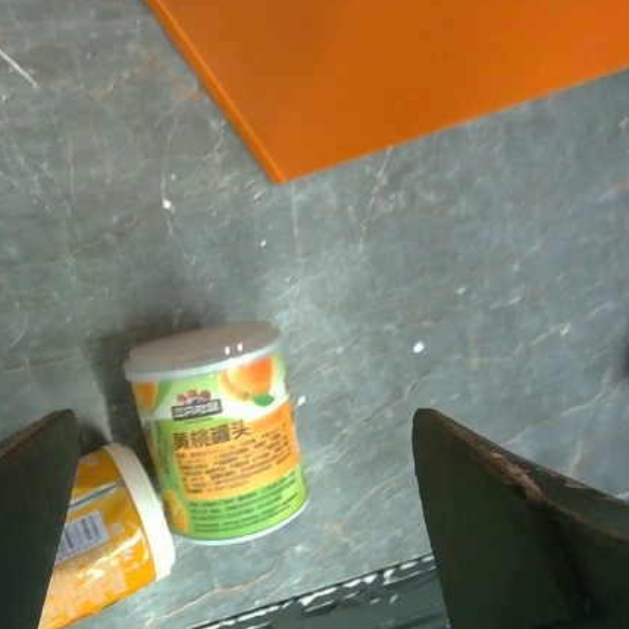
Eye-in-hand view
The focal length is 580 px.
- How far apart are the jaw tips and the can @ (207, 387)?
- Approx. 3.7 inches
